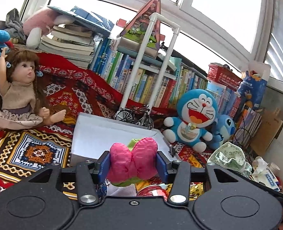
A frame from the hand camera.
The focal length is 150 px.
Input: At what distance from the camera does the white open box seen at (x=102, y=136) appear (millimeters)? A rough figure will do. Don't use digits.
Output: four hundred forty-four millimetres
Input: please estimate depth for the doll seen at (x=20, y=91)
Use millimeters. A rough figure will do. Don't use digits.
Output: two hundred eighty-seven millimetres
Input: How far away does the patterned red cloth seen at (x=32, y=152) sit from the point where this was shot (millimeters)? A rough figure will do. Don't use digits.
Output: two hundred sixty-two millimetres
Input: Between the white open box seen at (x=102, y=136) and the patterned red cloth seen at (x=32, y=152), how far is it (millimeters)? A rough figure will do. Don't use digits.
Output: two hundred seventeen millimetres
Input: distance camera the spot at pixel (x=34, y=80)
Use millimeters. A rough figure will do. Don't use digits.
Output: three hundred thirty-five millimetres
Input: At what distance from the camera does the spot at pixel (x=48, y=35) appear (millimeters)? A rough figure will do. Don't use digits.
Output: four hundred eighteen millimetres
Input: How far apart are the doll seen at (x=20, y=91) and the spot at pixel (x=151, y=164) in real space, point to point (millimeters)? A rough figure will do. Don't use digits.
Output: three hundred fifty-eight millimetres
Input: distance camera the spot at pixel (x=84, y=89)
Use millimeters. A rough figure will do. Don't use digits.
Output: four hundred eighty-eight millimetres
